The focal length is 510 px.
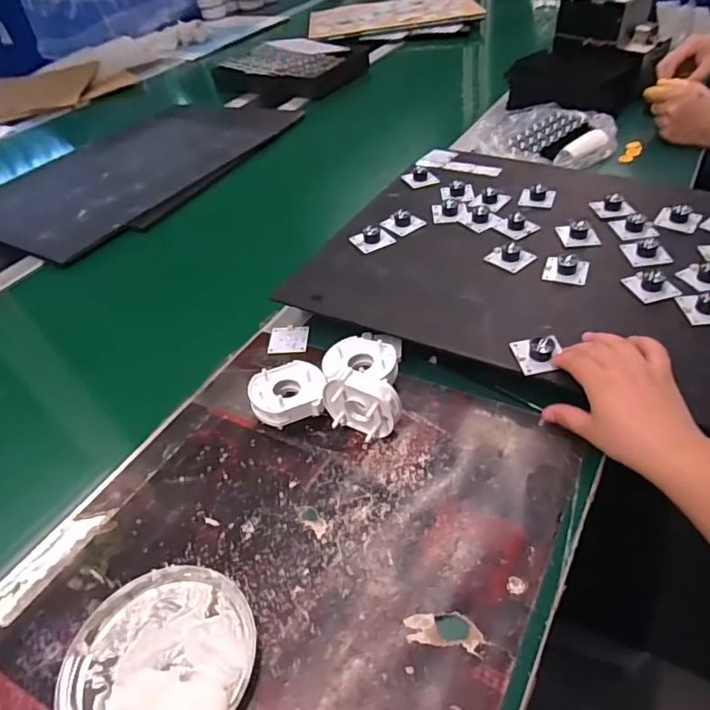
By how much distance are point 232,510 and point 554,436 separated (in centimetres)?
28.6

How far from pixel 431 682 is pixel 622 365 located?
0.276 m

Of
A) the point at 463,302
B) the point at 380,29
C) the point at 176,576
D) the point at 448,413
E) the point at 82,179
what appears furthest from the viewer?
the point at 380,29

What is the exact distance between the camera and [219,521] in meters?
0.416

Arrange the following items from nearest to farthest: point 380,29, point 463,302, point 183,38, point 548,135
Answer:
1. point 463,302
2. point 548,135
3. point 380,29
4. point 183,38

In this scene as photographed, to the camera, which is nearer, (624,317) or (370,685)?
(370,685)

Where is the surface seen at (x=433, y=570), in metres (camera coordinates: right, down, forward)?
(0.059, 0.162, 0.359)

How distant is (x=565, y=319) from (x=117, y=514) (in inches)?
17.91

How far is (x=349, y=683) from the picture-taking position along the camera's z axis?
311mm

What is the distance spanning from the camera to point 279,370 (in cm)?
49.0

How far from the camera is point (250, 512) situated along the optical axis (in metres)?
0.419

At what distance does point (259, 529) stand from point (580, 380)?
28.9 cm

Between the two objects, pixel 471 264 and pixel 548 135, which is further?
pixel 548 135

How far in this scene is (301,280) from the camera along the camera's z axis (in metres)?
0.592

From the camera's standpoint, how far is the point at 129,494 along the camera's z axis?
451 mm

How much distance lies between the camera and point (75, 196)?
3.053ft

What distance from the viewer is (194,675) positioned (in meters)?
0.323

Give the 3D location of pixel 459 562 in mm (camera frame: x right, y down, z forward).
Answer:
(79, 157, 360)

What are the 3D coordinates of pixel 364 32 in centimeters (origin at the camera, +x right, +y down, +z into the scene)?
(3.5, -85.6, 147.8)

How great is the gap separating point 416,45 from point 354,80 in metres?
0.353

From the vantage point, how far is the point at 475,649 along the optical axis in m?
0.314

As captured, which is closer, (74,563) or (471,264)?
(74,563)

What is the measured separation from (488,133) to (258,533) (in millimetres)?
726
